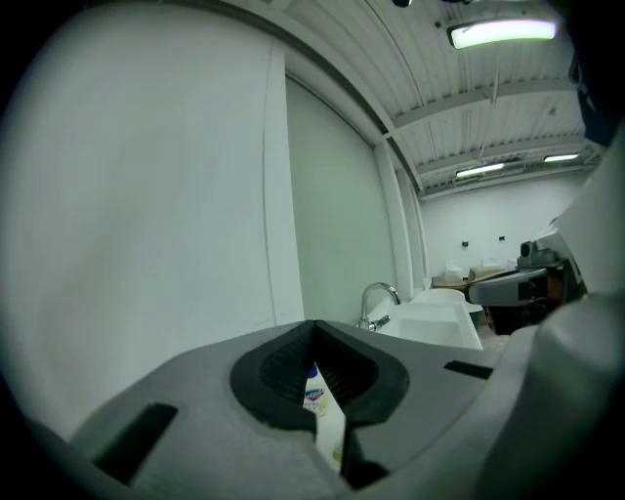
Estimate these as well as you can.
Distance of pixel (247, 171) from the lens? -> 13.4 inches.
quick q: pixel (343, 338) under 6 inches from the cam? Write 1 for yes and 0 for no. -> 1
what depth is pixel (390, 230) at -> Roughly 66.1 inches from the viewpoint.
